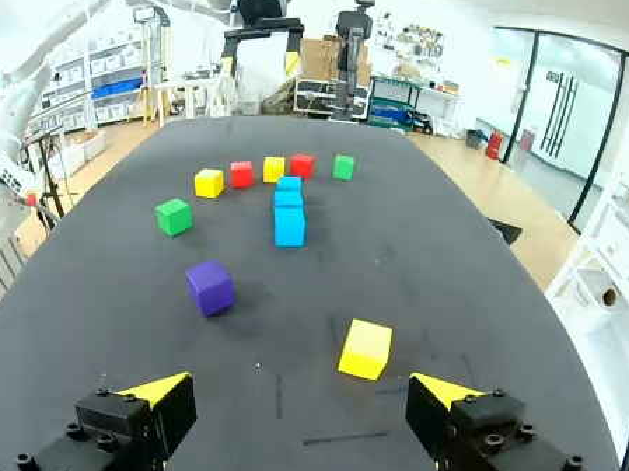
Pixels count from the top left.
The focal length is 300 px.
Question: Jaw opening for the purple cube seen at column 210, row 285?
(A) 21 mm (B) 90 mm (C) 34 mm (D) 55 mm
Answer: C

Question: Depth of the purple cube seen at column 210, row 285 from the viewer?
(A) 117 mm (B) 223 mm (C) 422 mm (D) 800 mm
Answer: B

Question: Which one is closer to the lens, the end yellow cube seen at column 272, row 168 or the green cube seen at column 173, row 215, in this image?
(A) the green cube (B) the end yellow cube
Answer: A

